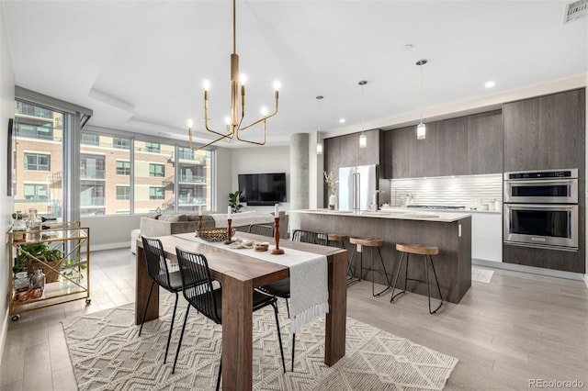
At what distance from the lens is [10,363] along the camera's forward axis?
2021mm

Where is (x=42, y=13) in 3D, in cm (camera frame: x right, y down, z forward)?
(-200, -145, 224)

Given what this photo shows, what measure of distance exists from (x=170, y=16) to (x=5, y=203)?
2.26 meters

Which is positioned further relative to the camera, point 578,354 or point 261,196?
point 261,196

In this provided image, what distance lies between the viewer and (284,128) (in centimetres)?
680

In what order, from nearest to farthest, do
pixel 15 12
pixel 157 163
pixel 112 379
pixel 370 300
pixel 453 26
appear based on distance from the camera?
pixel 112 379 < pixel 15 12 < pixel 453 26 < pixel 370 300 < pixel 157 163

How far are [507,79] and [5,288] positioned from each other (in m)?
6.33

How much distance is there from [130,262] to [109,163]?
2.82 meters

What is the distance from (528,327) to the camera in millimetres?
2564

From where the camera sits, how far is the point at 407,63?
11.2 feet

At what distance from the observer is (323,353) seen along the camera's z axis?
7.09ft

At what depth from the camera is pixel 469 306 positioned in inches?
120

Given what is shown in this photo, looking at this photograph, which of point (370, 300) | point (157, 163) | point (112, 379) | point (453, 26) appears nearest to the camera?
point (112, 379)

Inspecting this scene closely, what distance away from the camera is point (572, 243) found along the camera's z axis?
3.88m

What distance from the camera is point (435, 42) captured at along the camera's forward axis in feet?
9.63

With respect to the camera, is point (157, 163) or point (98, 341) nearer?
point (98, 341)

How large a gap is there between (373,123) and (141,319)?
5391mm

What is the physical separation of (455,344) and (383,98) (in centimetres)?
370

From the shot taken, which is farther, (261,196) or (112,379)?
(261,196)

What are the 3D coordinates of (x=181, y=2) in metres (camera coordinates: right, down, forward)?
(-0.92, -1.58, 2.29)

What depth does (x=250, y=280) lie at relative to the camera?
153 centimetres

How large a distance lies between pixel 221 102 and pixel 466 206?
192 inches

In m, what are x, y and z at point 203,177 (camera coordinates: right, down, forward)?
(-2.70, -0.53, 8.39)
